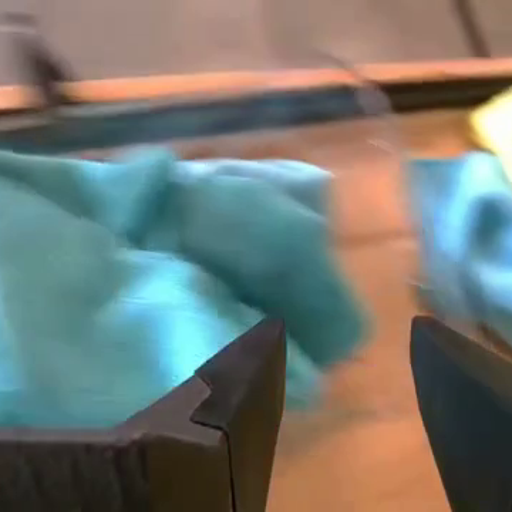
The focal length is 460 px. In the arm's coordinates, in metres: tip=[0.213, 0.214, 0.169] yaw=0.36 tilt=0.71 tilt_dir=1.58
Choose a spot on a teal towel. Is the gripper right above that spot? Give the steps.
Teal towel: at (125, 270)
Going straight down, the gripper lands at: (242, 382)
Error right in the image ≈ -0.063 m
Error up in the image ≈ 0.040 m
Image right, in the arm's axes = (cos(yaw), sin(yaw)) = (cos(0.36), sin(0.36)) = (0.936, 0.352)
Image up, in the arm's axes = (-sin(yaw), cos(yaw)) = (-0.352, 0.936)
Move = error right × image right + error up × image up = -0.063 × (0.936, 0.352) + 0.040 × (-0.352, 0.936) = (-0.073, 0.015) m
Goal = tip + move = (0.213, 0.214) + (-0.073, 0.015) = (0.140, 0.229) m
Length of the move = √((-0.073)² + 0.015²) = 0.075 m
Lined up (within 0.02 m)? 0.075 ≥ 0.02, so no
